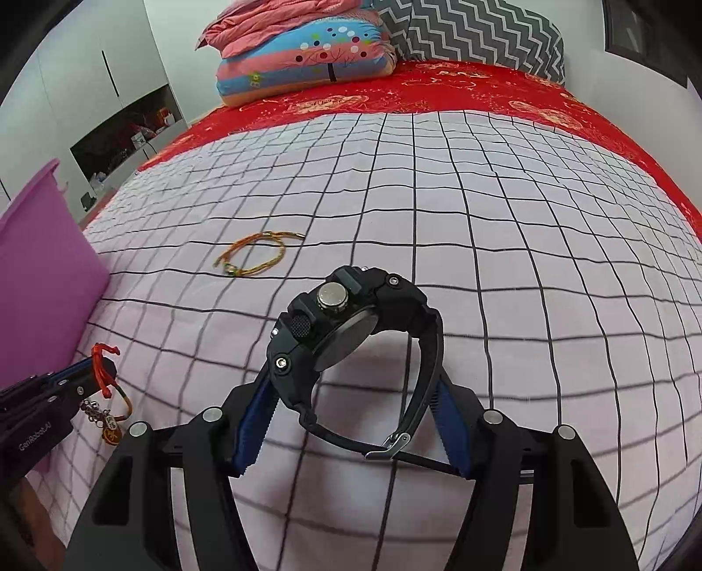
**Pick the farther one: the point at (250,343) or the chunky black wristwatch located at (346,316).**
the point at (250,343)

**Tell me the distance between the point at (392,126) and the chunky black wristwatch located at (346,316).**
38.6 cm

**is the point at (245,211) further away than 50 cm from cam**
nope

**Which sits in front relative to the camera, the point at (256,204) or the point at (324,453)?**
the point at (324,453)

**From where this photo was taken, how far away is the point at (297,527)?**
9.8 cm

